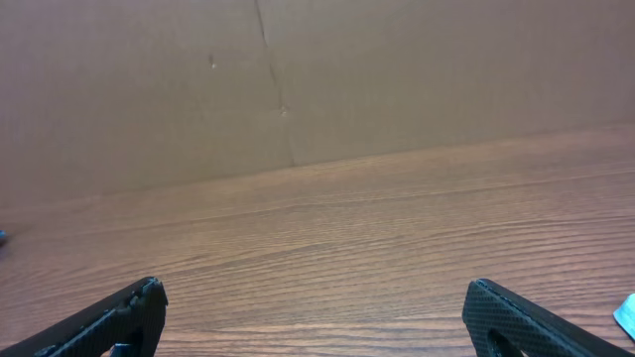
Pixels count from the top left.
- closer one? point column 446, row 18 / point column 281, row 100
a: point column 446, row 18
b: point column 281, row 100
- a
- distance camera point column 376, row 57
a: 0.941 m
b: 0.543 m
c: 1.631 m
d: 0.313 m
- b
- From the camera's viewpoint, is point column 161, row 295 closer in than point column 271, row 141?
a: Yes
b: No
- a
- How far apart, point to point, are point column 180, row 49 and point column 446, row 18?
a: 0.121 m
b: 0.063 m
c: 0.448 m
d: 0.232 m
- c
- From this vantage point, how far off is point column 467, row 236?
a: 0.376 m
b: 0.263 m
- a
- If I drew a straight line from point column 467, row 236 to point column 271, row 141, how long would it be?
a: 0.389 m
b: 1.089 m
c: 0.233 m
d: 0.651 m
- a
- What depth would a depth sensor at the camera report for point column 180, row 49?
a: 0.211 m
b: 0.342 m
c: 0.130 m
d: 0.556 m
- d
